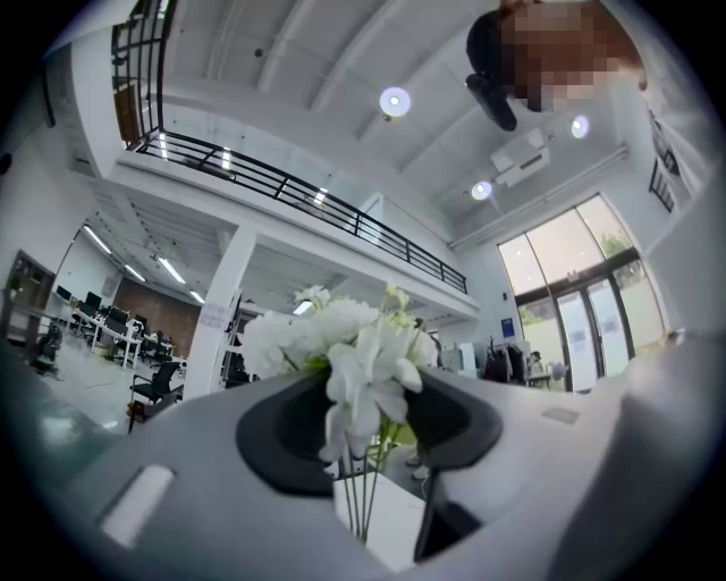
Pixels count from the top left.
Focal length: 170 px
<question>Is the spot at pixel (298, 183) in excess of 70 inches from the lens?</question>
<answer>yes</answer>
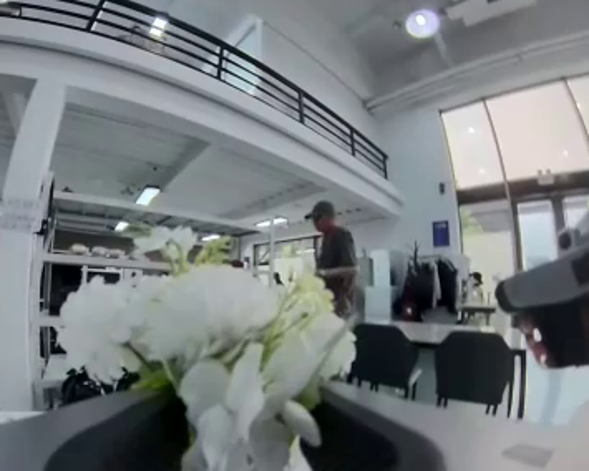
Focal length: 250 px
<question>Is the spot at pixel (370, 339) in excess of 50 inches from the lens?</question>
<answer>yes</answer>
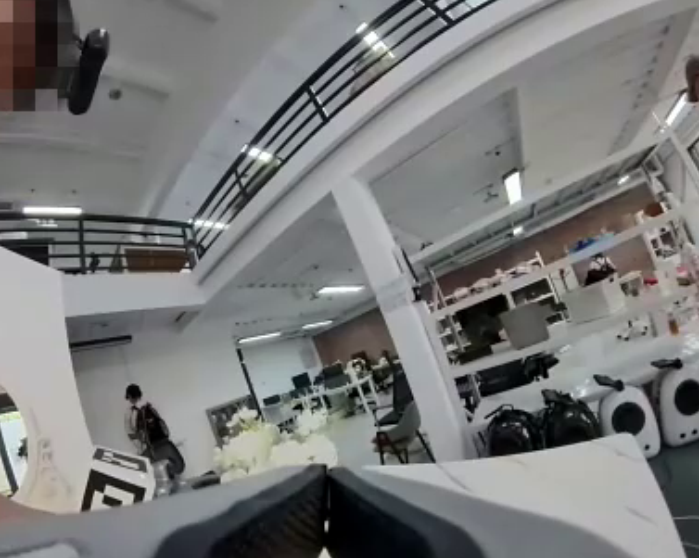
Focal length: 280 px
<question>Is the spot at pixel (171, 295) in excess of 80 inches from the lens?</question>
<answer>yes</answer>
